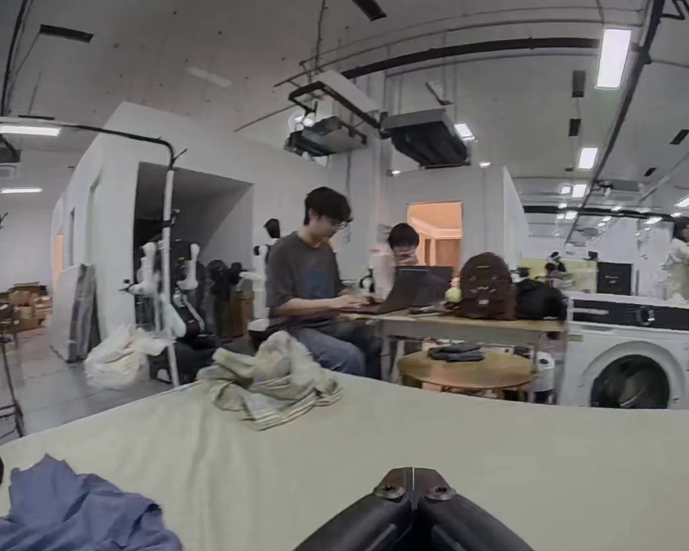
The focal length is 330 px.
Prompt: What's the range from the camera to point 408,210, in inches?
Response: 254.9 inches

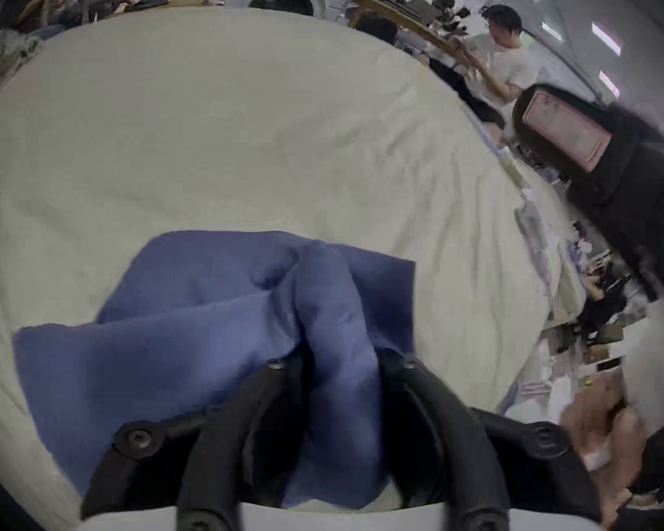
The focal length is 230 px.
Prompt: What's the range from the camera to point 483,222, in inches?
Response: 12.0 inches

